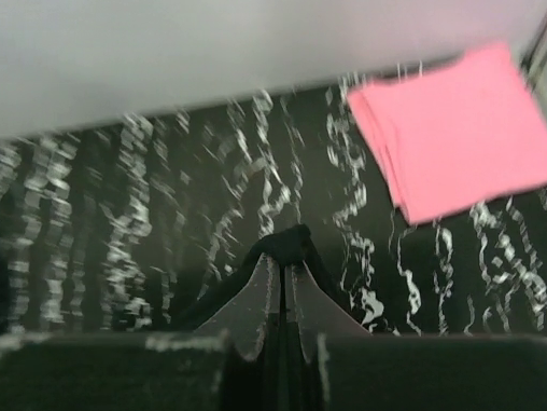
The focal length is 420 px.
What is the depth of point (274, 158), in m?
0.633
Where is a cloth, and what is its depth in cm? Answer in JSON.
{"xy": [459, 137], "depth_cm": 57.7}
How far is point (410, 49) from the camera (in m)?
0.620
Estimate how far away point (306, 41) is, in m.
0.590
